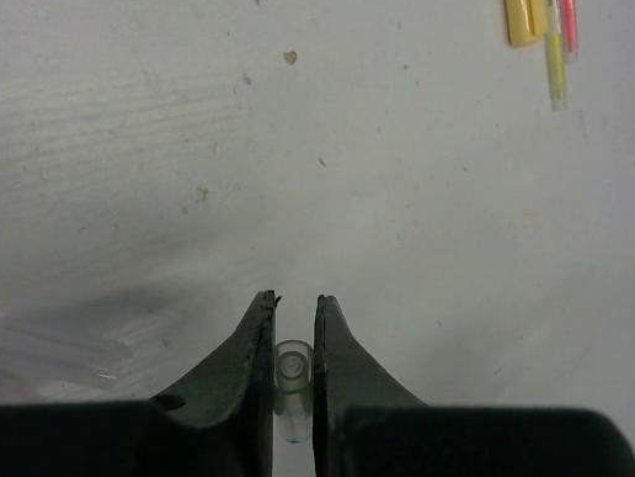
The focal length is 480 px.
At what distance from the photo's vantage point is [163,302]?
0.594ft

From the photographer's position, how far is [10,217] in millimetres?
149

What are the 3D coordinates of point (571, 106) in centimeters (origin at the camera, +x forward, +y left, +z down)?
(35.2, -19.3, -10.0)

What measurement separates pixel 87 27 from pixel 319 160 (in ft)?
0.339

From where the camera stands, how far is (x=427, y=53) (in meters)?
0.251

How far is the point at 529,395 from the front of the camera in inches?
14.27

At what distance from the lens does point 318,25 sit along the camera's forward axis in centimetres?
20.7

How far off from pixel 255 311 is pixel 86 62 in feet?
0.330

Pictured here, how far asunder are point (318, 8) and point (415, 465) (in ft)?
0.688

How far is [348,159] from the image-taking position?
0.745ft

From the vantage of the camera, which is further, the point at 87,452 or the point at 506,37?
the point at 506,37

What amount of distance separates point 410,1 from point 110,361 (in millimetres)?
214

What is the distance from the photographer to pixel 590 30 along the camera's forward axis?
356mm

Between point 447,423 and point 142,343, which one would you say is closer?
point 447,423

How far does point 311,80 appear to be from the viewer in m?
0.209

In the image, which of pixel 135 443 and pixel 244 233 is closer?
pixel 135 443

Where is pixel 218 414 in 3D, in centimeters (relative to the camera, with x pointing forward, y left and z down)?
(6.5, 1.3, 2.4)
